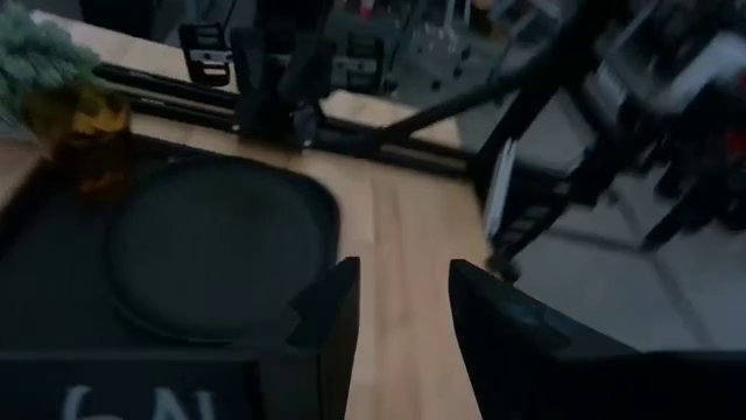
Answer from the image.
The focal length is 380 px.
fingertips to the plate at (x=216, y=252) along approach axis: 0.30 meters
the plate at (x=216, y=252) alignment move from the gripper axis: left: 0.20 meters and down: 0.14 meters
